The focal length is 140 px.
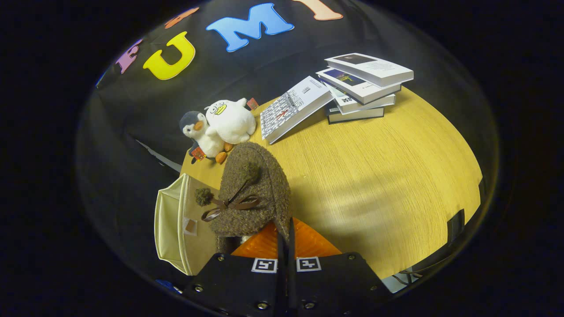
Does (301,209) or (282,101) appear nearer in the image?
(301,209)

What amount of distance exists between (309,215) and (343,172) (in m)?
0.134

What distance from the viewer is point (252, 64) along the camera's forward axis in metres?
0.529

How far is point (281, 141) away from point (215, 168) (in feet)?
0.983

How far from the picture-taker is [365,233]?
0.222 m

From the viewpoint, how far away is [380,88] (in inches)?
9.86

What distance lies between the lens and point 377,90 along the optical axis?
253 mm

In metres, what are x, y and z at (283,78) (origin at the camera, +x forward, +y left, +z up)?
(0.626, 0.010, 0.509)

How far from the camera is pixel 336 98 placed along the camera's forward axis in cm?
34.2

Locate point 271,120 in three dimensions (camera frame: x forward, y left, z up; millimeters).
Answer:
(446, 46, 162)

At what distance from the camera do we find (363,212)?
0.246 metres

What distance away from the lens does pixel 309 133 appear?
40.7 centimetres

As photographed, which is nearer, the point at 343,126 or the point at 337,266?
the point at 337,266

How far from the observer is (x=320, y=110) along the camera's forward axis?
43.2 centimetres

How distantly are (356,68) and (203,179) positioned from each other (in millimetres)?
715

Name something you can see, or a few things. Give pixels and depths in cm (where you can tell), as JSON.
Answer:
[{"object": "plush penguin", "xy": [198, 132], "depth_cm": 43.1}, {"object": "brown woolly shoe", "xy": [251, 194]}, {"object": "white plush duck", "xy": [231, 119], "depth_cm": 44.7}, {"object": "wooden table", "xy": [374, 176], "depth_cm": 27.1}, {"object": "beige fabric storage box", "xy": [169, 220], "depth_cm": 30.0}]

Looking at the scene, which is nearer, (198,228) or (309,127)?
(198,228)

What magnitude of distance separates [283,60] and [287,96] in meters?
0.329
